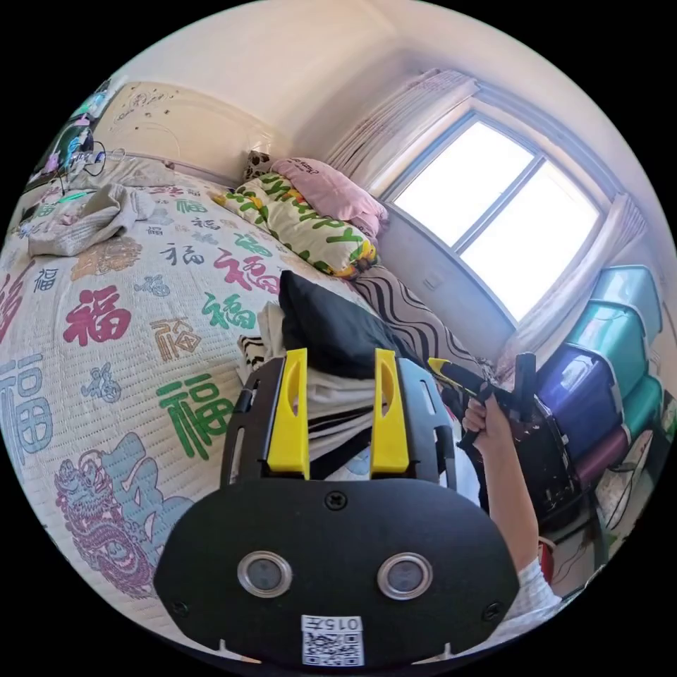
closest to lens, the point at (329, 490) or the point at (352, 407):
The point at (329, 490)
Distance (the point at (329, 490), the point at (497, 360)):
1369 mm
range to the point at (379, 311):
1029 mm
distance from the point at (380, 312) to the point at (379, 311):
6 mm
